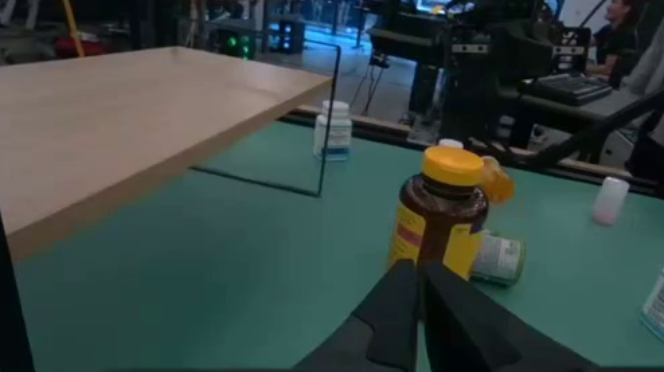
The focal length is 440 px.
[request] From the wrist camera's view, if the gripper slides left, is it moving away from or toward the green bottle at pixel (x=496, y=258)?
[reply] away from
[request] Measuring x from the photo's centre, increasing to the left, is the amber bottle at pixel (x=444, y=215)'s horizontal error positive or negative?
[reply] negative
